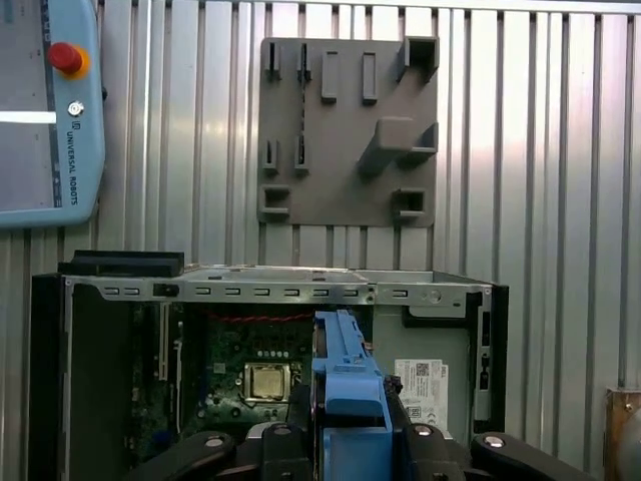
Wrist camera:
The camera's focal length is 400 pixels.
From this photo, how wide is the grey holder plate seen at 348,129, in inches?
7.8

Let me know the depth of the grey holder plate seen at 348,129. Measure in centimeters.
45.8

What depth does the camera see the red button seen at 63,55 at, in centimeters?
40.3

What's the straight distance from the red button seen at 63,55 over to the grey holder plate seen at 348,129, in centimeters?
30.8

